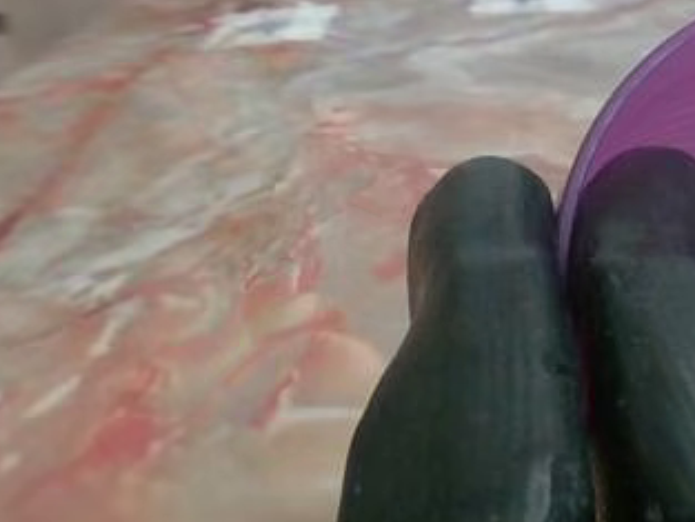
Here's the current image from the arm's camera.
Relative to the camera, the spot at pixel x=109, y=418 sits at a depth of 333 millimetres.
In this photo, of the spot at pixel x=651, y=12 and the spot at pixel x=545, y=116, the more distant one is the spot at pixel x=651, y=12.
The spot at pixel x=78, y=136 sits 600 millimetres from the camera.
